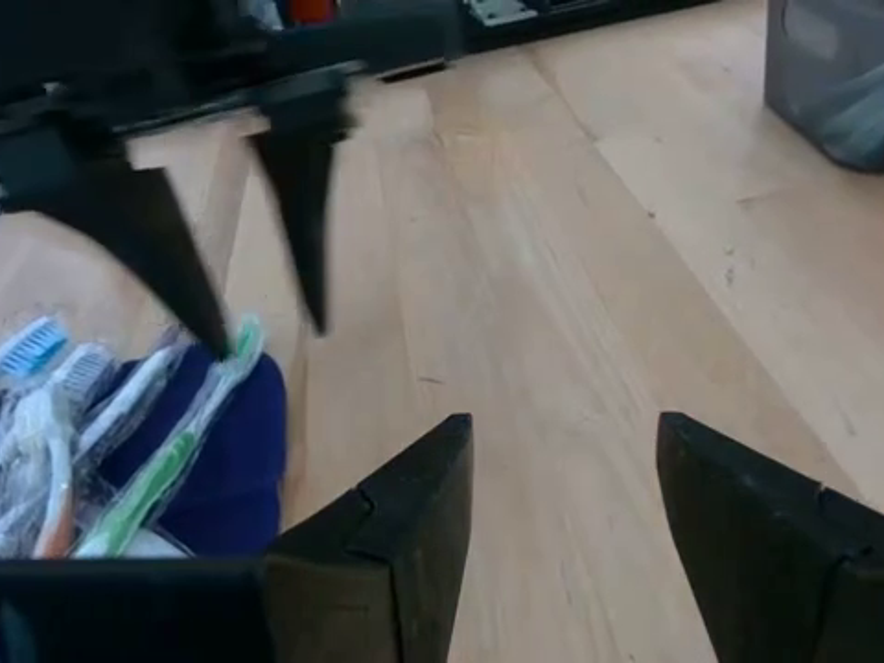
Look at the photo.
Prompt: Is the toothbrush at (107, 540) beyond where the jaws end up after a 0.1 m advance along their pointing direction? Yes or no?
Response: No.

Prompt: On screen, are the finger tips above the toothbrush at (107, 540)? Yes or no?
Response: Yes.

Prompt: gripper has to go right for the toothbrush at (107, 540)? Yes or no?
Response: No.

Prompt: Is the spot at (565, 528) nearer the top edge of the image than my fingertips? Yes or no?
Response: No.

